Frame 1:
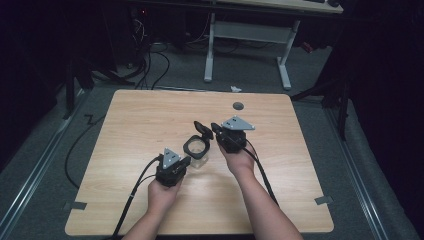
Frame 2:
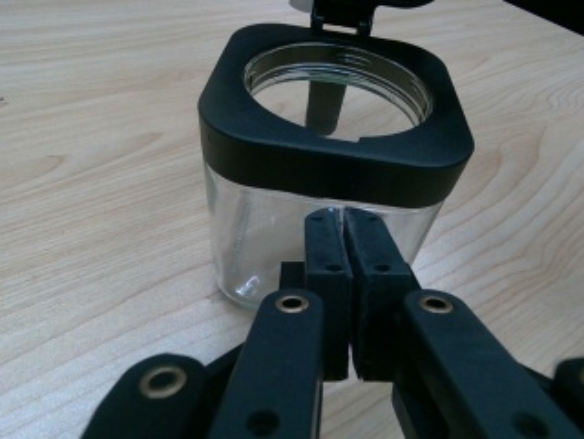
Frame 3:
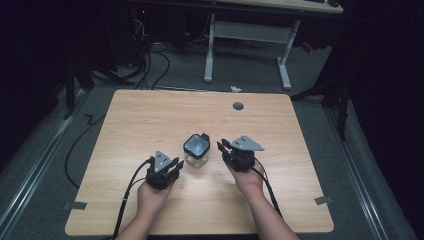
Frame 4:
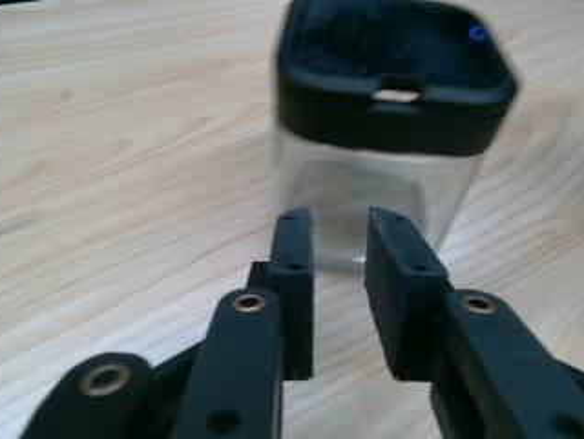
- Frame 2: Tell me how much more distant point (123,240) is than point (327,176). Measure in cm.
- 7.3 cm
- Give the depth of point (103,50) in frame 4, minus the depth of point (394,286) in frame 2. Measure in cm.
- 21.9 cm
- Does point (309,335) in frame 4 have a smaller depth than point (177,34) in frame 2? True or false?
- true
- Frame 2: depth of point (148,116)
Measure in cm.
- 23.3 cm
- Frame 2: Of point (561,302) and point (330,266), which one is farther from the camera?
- point (561,302)
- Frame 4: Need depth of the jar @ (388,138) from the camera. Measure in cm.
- 11.4 cm
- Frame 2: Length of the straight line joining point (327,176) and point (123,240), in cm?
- 11.1 cm
